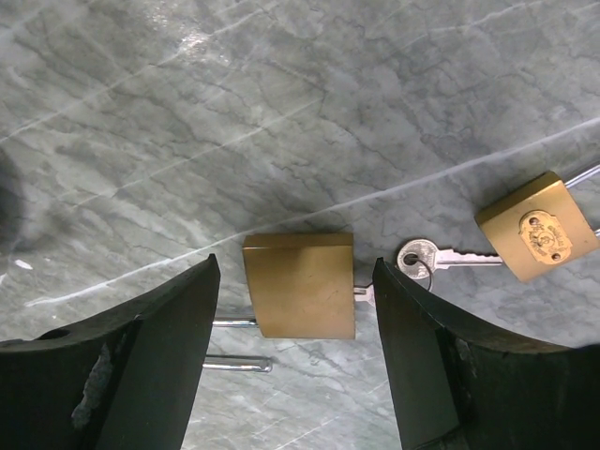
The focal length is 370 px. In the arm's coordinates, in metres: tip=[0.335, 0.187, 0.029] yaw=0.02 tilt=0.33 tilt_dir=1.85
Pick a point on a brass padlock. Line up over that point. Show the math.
Brass padlock: at (300, 285)
Spot straight below the gripper: (294, 265)
Gap right in the picture ≈ 0.003 m
Gap up in the picture ≈ -0.010 m
Picture right, in the arm's axes = (cos(yaw), sin(yaw)) = (cos(0.02), sin(0.02)) = (1.000, 0.020)
Picture up, in the arm's axes = (-sin(yaw), cos(yaw)) = (-0.020, 1.000)
Move = gap right * picture right + gap up * picture up = 0.003 * (1.000, 0.020) + (-0.010) * (-0.020, 1.000) = (0.003, -0.010) m
New position = tip + move = (0.335, 0.187) + (0.003, -0.010) = (0.338, 0.177) m
Distance to move = sqrt(0.003^2 + (-0.010)^2) = 0.010 m
Lined up to begin with (within 0.02 m)? 0.010 < 0.02, so yes
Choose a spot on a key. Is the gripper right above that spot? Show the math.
Key: at (436, 255)
Spot straight below the gripper: (294, 265)
Gap right in the picture ≈ 0.060 m
Gap up in the picture ≈ -0.001 m
Picture right, in the arm's axes = (cos(yaw), sin(yaw)) = (cos(0.02), sin(0.02)) = (1.000, 0.020)
Picture up, in the arm's axes = (-sin(yaw), cos(yaw)) = (-0.020, 1.000)
Move = gap right * picture right + gap up * picture up = 0.060 * (1.000, 0.020) + (-0.001) * (-0.020, 1.000) = (0.060, 0.000) m
New position = tip + move = (0.335, 0.187) + (0.060, 0.000) = (0.395, 0.187) m
Distance to move = sqrt(0.060^2 + 0.000^2) = 0.060 m
Lined up (within 0.02 m)? 0.060 >= 0.02, so no
